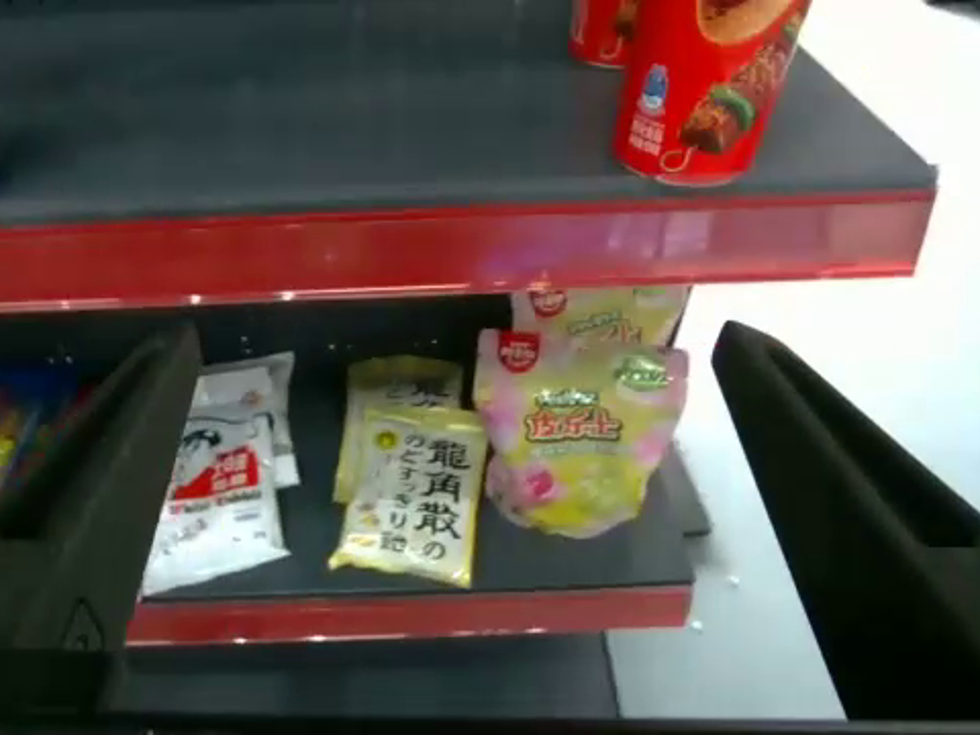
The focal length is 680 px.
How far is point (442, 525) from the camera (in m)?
0.653
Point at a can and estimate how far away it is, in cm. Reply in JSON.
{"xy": [715, 43], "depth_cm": 26.3}
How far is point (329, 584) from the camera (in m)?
0.636
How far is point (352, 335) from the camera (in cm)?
80.7
